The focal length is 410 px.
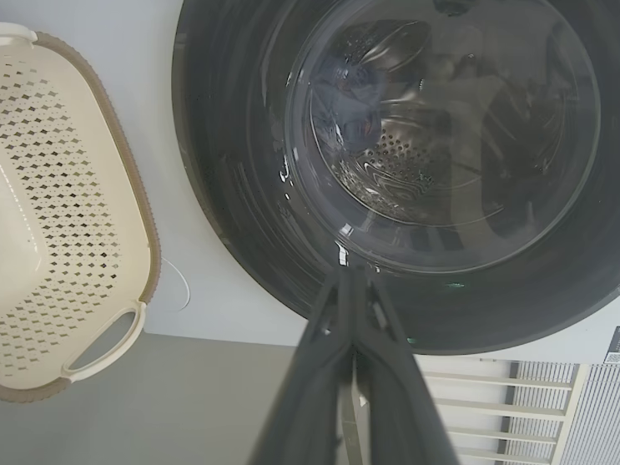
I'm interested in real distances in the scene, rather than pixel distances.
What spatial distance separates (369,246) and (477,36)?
0.24 metres

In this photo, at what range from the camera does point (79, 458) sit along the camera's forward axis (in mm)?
569

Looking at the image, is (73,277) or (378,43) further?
(73,277)

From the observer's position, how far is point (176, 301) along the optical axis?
22.79 inches

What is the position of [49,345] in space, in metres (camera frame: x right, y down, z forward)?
(-0.246, 0.107, 0.422)

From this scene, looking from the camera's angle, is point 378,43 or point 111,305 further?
point 111,305

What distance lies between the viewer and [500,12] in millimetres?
300

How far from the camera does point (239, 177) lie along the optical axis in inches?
15.37

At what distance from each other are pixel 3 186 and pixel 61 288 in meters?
0.12

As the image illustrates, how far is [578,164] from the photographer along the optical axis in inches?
13.03

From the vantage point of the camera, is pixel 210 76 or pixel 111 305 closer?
pixel 210 76

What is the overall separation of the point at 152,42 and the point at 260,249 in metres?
0.22

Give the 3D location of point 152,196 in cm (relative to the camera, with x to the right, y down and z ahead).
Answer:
(-17.9, -4.2, 48.8)

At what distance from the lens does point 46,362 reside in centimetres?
40.0

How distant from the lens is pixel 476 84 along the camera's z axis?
0.35 meters

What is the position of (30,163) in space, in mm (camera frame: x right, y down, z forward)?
(-295, -74, 458)

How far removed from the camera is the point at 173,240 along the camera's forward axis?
518 mm

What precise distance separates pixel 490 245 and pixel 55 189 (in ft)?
1.54

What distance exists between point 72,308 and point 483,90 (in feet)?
1.56

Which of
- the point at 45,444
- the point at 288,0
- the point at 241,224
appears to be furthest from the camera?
the point at 45,444

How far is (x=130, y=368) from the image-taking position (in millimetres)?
658

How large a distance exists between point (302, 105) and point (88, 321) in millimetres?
312

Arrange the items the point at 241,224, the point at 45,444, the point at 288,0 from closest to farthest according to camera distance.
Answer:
the point at 288,0
the point at 241,224
the point at 45,444
